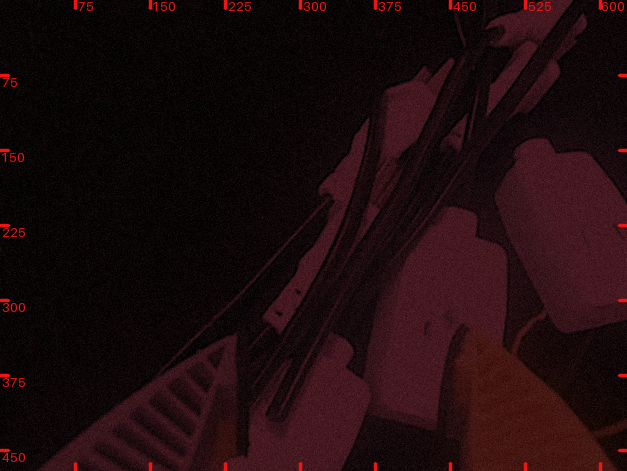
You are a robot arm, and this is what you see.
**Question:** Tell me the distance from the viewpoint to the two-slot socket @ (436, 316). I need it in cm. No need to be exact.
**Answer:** 18

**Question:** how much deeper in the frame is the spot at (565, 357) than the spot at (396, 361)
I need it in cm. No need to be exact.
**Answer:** 4

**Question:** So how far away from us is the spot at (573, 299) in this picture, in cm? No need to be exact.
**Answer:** 20

